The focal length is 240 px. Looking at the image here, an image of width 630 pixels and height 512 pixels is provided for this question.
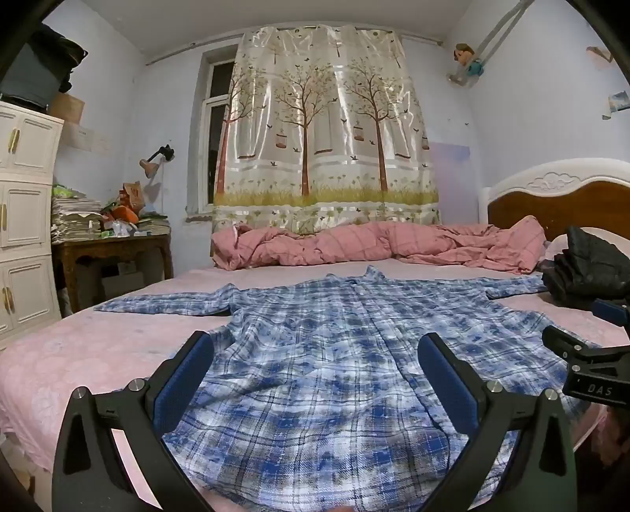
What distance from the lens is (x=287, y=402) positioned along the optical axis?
206 millimetres

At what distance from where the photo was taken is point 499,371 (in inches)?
7.64

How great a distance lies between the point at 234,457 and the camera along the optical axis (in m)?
0.14

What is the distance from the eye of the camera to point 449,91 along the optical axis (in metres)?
1.43

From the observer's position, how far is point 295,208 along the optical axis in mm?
1530

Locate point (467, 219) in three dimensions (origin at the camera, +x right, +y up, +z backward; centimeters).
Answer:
(116.6, 33.0, -154.8)

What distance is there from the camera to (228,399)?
0.638ft

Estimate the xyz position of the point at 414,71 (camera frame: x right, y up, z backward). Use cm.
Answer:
(84.1, 160.4, -142.1)

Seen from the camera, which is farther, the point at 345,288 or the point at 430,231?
the point at 430,231

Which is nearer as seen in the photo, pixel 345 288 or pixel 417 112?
pixel 345 288

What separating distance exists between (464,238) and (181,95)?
7.498 feet

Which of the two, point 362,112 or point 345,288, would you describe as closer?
point 345,288

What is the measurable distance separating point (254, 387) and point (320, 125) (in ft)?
5.24

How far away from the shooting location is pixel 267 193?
4.809ft

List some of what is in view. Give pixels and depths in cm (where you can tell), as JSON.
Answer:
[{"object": "rumpled pink quilt", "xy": [374, 244], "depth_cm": 124.5}, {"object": "cluttered wooden table", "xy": [110, 252], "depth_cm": 96.4}, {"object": "white cabinet", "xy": [24, 221]}, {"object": "pink bed sheet", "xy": [79, 355]}]

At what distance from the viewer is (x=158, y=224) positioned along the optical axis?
1.41 metres

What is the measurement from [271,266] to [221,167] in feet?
2.49
